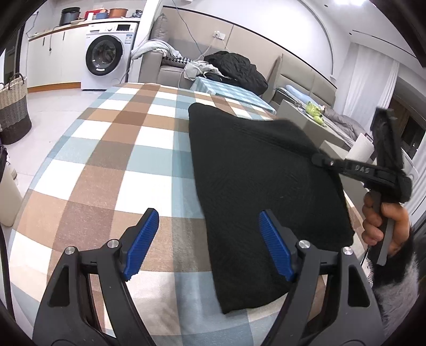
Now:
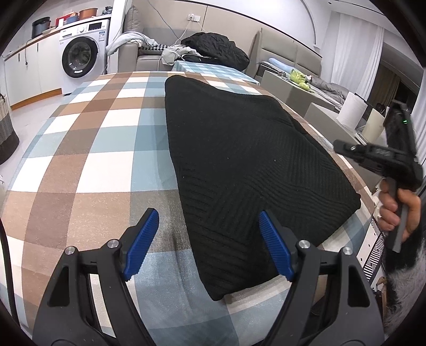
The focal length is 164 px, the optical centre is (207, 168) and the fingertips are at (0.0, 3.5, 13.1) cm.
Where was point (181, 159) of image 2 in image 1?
[205, 188]
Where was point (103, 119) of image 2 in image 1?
[137, 135]
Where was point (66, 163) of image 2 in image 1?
[101, 176]
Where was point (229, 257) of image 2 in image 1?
[241, 276]
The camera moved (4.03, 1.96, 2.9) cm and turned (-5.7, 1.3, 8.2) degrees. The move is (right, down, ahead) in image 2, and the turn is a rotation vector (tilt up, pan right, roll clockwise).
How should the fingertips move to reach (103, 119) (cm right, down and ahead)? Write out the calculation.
Match in image 1: (137, 135)
Lens distortion: too large to triangulate
Estimated depth ≈ 24.7 cm
Right of the camera ≈ -18.9 cm
Down from the camera ≈ -8.9 cm
From the fingertips = (right, down, depth) − fingertips = (-18.9, -8.9, 24.7) − (0.0, 3.5, 13.1) = (-18.9, -12.4, 11.6) cm
Between the fingers? no
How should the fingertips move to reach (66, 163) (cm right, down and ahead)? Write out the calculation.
Match in image 1: (101, 176)
Lens distortion: too large to triangulate
Estimated depth ≈ 16.1 cm
Right of the camera ≈ -19.0 cm
Down from the camera ≈ -0.7 cm
From the fingertips = (right, down, depth) − fingertips = (-19.0, -0.7, 16.1) − (0.0, 3.5, 13.1) = (-19.0, -4.2, 3.0) cm
Between the fingers? no
